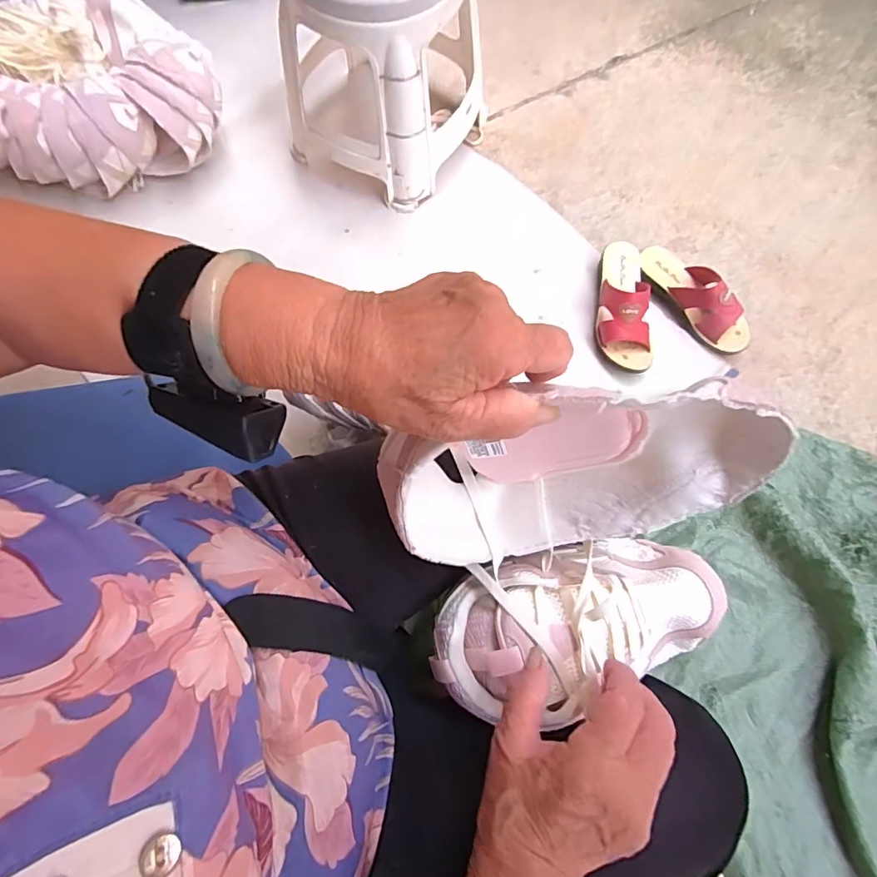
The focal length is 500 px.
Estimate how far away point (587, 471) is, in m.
0.256
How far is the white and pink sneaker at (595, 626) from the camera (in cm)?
35.4
